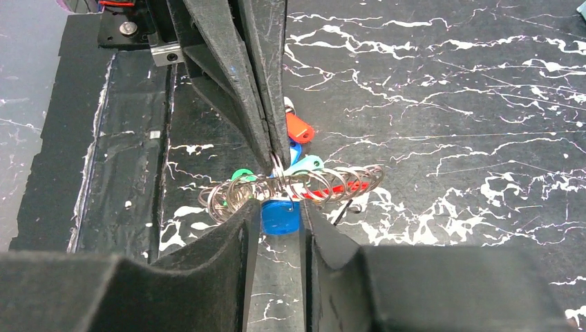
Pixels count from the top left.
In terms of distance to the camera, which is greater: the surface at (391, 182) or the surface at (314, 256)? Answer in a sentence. In terms of distance to the camera, between the surface at (391, 182) and the surface at (314, 256) the larger belongs to the surface at (391, 182).
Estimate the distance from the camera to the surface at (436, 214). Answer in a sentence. The camera is separated from the surface at (436, 214) by 28.3 cm.
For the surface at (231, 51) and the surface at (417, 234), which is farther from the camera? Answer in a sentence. Of the two, the surface at (231, 51) and the surface at (417, 234), the farther is the surface at (417, 234).
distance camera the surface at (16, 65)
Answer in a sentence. In camera coordinates, the surface at (16, 65) has a depth of 33.0 cm.
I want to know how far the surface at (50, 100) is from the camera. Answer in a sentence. The distance from the camera to the surface at (50, 100) is 31.4 cm.
